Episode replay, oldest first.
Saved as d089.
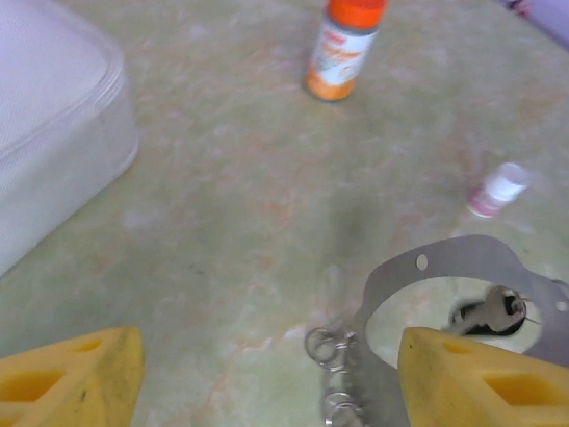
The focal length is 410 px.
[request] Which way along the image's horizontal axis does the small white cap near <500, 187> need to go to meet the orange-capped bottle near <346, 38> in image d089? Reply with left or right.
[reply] Left
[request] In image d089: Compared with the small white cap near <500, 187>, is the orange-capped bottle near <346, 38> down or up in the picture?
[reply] Up
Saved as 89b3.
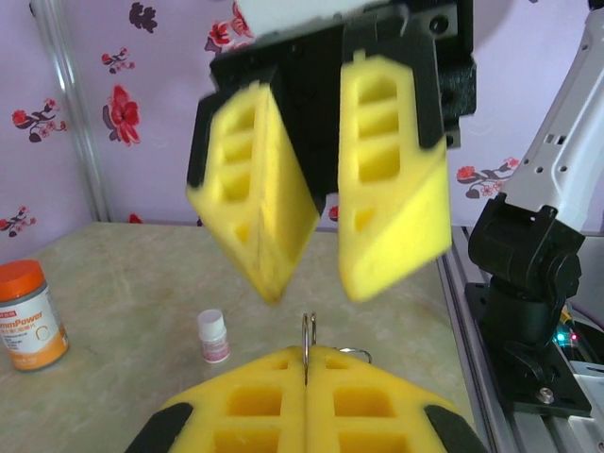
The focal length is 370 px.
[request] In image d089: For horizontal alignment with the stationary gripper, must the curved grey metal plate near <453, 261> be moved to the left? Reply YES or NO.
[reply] YES
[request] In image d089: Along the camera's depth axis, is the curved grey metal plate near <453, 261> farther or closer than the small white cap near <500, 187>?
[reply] Closer
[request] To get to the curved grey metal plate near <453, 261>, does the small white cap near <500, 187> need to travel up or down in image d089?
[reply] Down
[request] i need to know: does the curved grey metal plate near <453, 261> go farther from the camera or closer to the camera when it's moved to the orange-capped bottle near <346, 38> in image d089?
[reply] Farther
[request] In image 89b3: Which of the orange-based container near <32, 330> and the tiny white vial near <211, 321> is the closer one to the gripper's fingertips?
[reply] The tiny white vial
